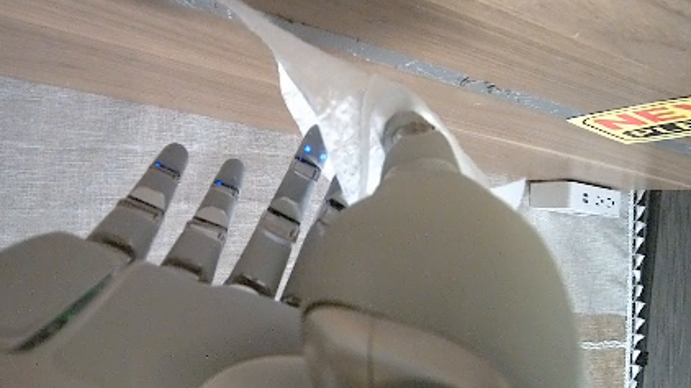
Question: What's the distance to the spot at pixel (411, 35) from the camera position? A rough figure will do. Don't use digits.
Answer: Twenty-two centimetres

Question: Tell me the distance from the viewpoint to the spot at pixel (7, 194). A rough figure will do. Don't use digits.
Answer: Thirty-four centimetres

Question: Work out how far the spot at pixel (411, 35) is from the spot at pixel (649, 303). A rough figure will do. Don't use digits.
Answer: Eighty-seven centimetres

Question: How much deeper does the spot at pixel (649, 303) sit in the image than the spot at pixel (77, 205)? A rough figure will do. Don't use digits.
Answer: Forty-five centimetres

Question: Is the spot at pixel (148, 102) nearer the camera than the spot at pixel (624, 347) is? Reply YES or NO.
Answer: YES

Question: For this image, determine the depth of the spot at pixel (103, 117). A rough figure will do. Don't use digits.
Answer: Thirty-nine centimetres

